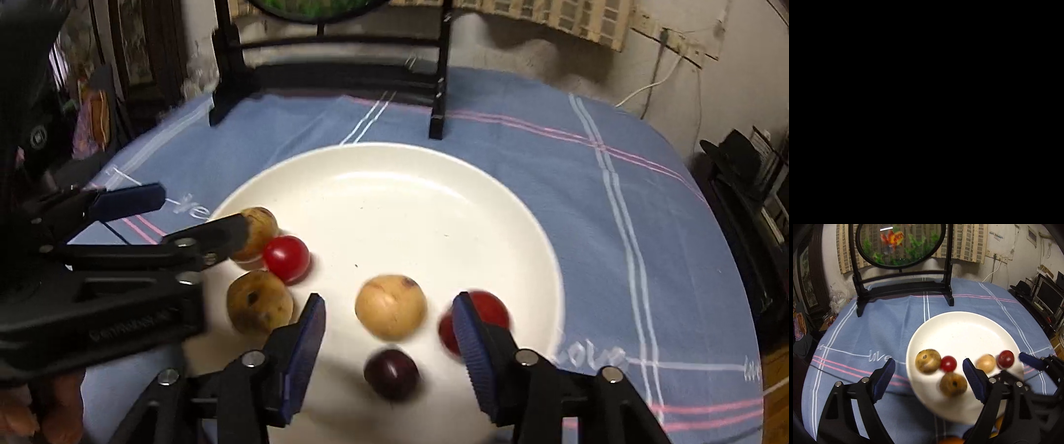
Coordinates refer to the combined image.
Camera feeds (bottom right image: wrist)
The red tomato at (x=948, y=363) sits 6.6 in from the camera.
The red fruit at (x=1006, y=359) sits 6.3 in from the camera.
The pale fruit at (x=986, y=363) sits 6.5 in from the camera.
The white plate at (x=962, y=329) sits 10.0 in from the camera.
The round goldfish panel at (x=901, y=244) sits 9.4 in from the camera.
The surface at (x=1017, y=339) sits 9.1 in from the camera.
